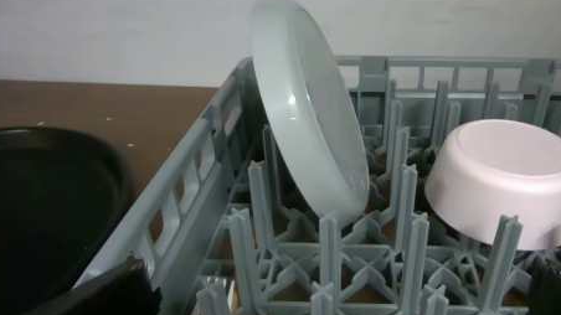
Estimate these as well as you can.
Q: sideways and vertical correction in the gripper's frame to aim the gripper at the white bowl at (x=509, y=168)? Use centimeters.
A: right by 11.9, then down by 7.1
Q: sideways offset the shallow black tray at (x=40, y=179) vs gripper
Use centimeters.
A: left by 29.7
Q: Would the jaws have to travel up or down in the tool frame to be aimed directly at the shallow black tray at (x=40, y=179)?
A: down
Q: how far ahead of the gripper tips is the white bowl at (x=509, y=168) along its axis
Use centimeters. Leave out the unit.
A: 18.2
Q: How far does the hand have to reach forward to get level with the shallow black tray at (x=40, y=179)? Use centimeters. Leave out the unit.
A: 26.4
